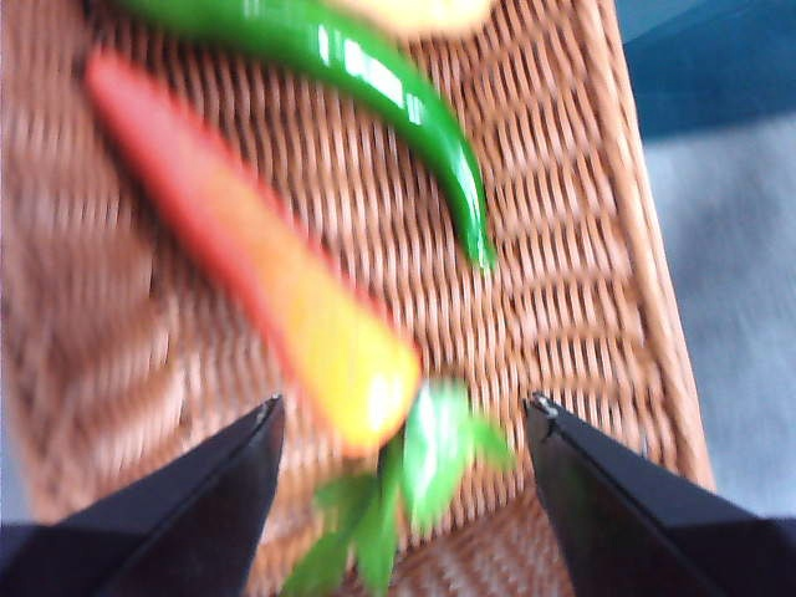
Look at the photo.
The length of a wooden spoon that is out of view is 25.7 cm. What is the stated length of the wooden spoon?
25.7 cm
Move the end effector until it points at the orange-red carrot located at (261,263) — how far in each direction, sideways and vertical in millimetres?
left by 45 millimeters, up by 21 millimeters
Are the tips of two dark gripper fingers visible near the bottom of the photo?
Yes, two dark gripper fingertips are visible there.
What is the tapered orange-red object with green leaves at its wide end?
A carrot
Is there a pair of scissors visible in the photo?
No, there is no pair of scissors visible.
